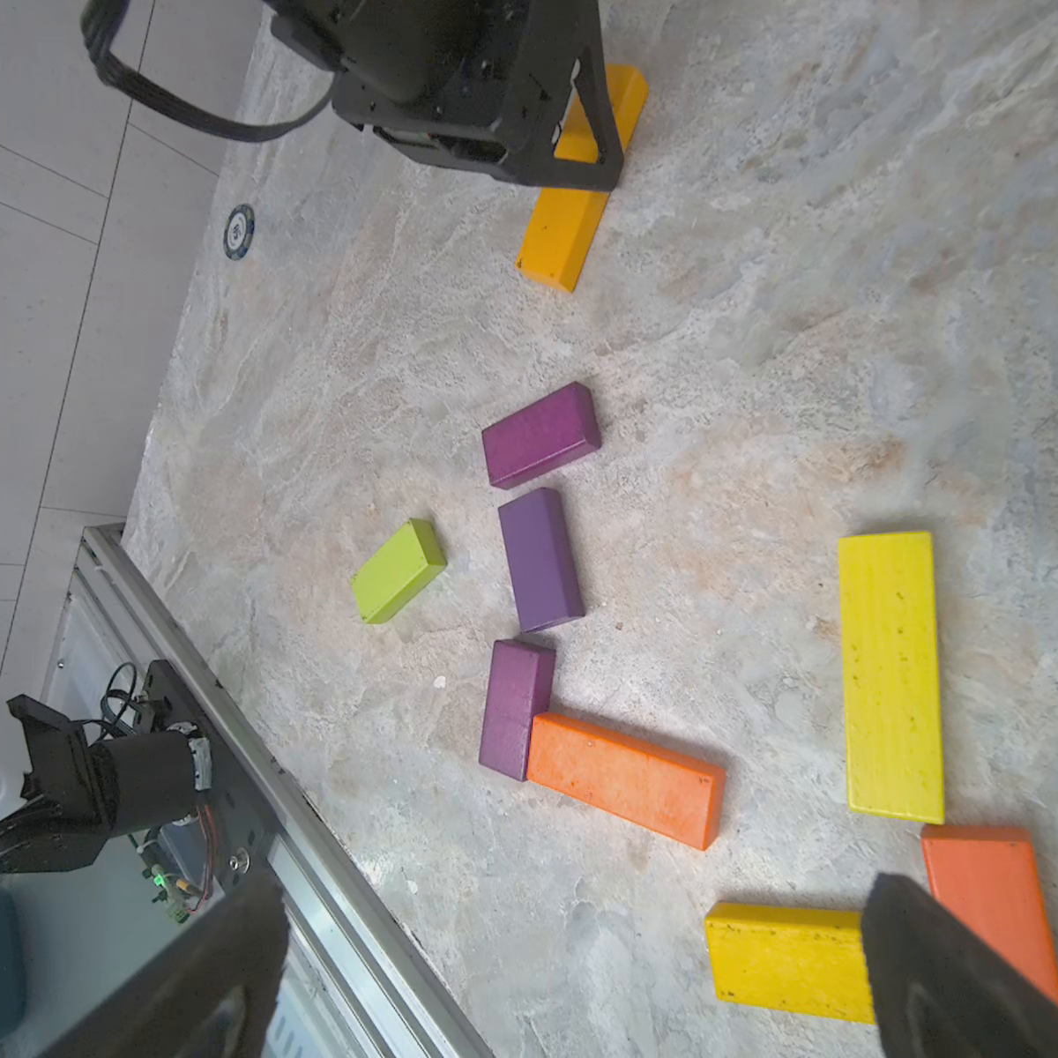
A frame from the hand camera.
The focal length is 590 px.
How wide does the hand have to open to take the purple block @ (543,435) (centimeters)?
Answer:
3.3
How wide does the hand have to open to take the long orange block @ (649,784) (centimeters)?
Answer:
3.3
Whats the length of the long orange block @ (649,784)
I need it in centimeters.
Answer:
9.2
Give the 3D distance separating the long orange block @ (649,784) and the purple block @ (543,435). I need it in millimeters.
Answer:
159
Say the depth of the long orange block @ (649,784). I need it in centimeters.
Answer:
25.1
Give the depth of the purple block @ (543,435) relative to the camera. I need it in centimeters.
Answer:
29.3
